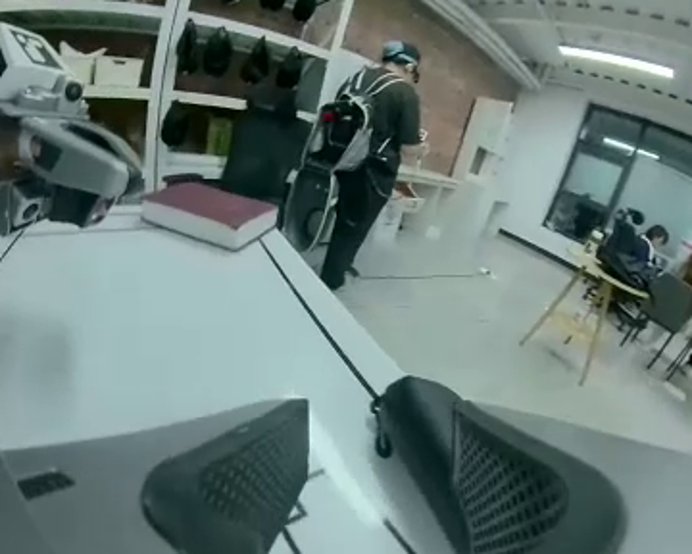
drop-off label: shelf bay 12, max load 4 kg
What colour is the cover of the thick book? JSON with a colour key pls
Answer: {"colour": "dark red"}
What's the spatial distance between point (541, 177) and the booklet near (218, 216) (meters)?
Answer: Approx. 5.09 m.
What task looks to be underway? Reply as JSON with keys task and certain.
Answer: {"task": "unclear; the gripper is open over a table and holds nothing", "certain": false}
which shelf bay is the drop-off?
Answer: bay 12
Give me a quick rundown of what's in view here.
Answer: A dark gripper with two textured fingers is over a white table, with a thick red-covered book near the table's far edge. Behind it, someone in dark clothes with a backpack stands by white shelves with black items hanging from them. On the right, another person sits near a light wooden table and some dark chairs, by a window.
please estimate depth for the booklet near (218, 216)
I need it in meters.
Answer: Approx. 0.47 m.
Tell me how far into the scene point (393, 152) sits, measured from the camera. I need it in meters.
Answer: Approx. 1.38 m.
